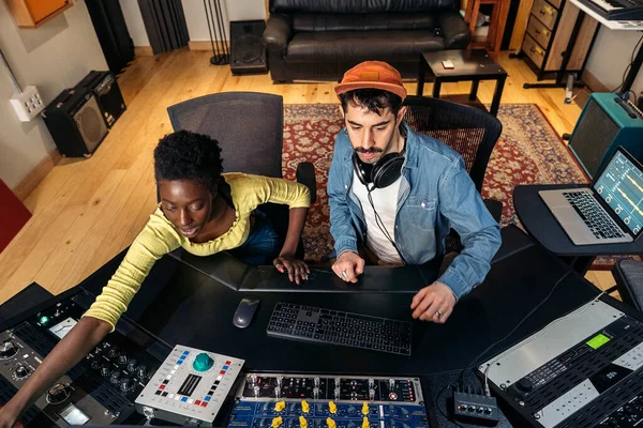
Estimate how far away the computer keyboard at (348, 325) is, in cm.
108.5
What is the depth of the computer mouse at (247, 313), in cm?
111.7
